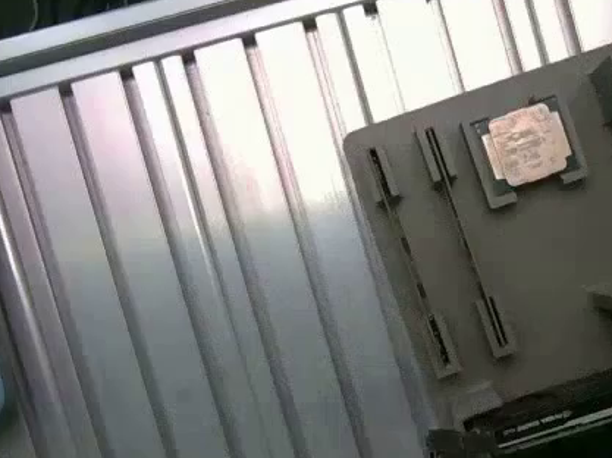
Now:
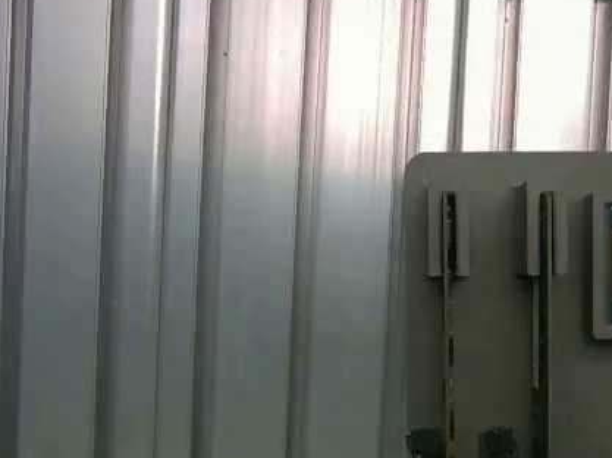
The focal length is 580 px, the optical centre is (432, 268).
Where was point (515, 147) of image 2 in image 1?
[406, 109]
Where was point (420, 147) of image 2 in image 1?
[347, 130]
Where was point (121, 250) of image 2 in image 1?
[184, 255]
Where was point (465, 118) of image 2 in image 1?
[370, 102]
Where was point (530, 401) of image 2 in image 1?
[467, 263]
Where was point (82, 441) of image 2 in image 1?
[200, 381]
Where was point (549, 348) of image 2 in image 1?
[465, 224]
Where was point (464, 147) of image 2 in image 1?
[375, 120]
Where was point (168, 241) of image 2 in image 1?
[211, 240]
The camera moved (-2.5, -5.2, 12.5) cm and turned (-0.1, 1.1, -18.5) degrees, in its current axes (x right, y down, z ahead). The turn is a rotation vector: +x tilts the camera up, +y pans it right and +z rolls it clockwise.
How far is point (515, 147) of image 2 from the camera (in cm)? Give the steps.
In image 1: (406, 109)
Lens distortion: small
Without the rotation = (406, 109) rotated by (0.1, -1.1, 18.5) degrees = (447, 106)
Parallax in x = 447 - 515 = -68 px
Pixels from centre = 447 - 432 = 15 px
Depth = (focal length * move right - pixels from centre * move ahead) / parallax = (580 * (-2.5) - 15 * 12.5) / (-68) = (-1450 - 187.5) / (-68) = -1637.5 / (-68) = 24.1 cm
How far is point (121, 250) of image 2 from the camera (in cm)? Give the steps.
In image 1: (184, 255)
Lens distortion: small
Without the rotation = (184, 255) rotated by (0.1, -1.1, 18.5) degrees = (188, 173)
Parallax in y = 173 - 250 = -77 px
Pixels from centre = 173 - 268 = -95 px
Depth = (focal length * move down - pixels from centre * move ahead) / parallax = (580 * (-5.2) - (-95) * 12.5) / (-77) = (-3016 - (-1187.5)) / (-77) = -1828.5 / (-77) = 23.7 cm
